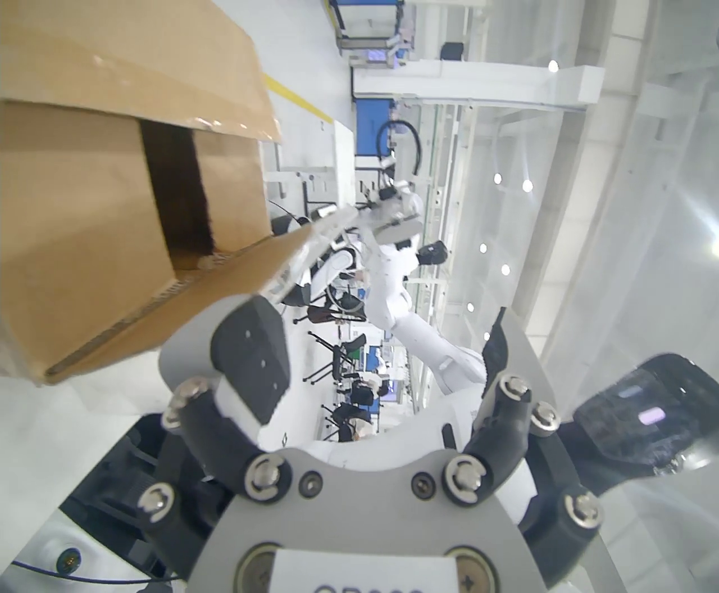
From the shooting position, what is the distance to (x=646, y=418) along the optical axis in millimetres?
382

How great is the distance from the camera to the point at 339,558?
4.5cm

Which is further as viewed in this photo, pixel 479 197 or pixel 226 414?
pixel 479 197

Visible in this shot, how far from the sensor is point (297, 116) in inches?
108.16

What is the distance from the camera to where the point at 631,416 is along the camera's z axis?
0.40 metres

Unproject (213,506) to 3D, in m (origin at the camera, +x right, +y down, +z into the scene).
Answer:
(-0.038, 0.052, 0.063)

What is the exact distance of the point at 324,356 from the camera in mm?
4339

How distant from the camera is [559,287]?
5074mm

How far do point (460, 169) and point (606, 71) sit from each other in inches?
118.22

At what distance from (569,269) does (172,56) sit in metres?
6.14

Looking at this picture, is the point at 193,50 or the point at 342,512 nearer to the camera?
the point at 342,512

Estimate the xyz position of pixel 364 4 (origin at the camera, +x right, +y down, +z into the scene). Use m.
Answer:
(-0.050, -4.136, 3.510)

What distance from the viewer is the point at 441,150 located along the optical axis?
20.366 feet

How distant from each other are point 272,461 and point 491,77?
6.34m

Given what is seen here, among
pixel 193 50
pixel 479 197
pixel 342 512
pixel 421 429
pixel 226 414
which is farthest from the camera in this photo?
pixel 479 197

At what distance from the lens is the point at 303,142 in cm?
294.3

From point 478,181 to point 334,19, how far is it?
421.8 cm

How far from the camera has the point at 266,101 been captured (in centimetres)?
31.1

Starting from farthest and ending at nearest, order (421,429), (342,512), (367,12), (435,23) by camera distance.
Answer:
(435,23) > (367,12) > (421,429) > (342,512)

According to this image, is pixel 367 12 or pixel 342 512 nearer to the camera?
pixel 342 512

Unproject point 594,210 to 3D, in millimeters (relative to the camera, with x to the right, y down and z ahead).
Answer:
(3893, -1482, 4409)

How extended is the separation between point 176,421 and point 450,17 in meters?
7.28
